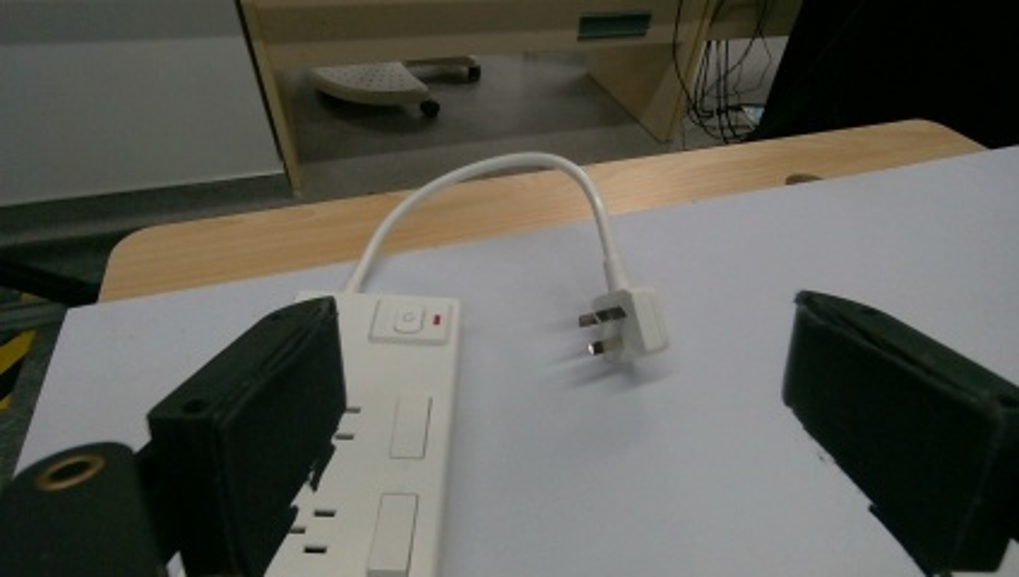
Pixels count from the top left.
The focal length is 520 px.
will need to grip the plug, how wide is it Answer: 35 mm
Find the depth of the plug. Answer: 261 mm
